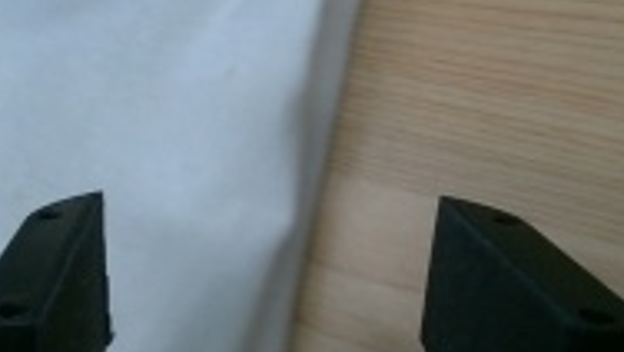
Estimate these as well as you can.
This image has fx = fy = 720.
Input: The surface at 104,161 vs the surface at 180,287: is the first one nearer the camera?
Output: No.
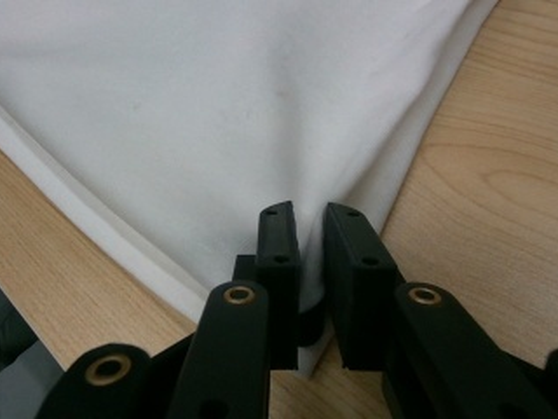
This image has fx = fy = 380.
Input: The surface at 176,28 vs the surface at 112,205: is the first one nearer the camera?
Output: No.
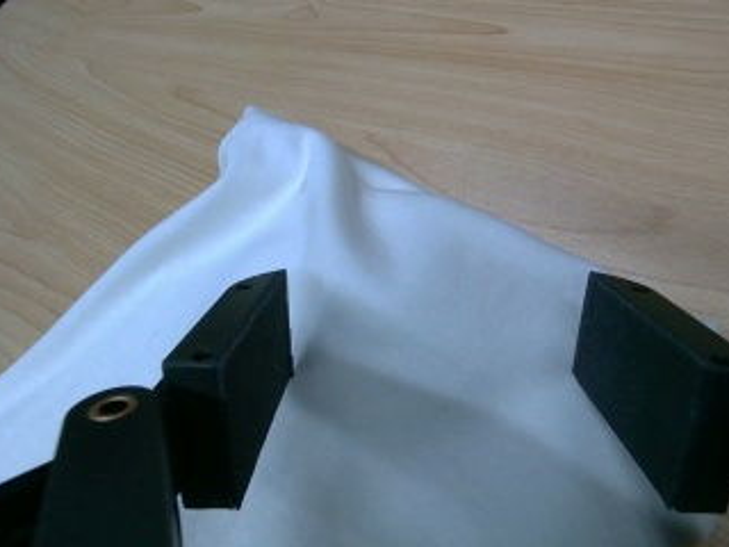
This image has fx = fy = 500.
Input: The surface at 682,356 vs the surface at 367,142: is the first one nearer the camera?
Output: Yes.
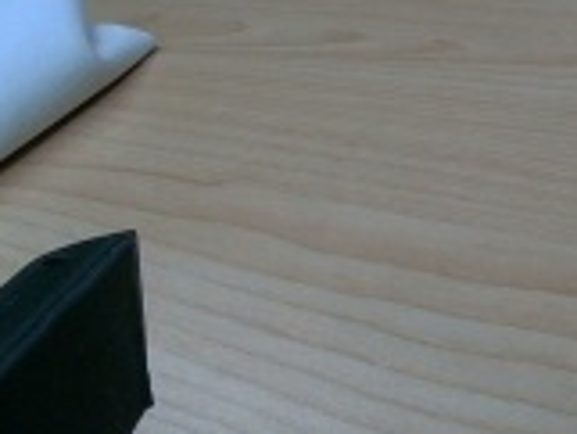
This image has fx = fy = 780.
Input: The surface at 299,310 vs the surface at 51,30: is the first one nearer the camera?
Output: Yes.
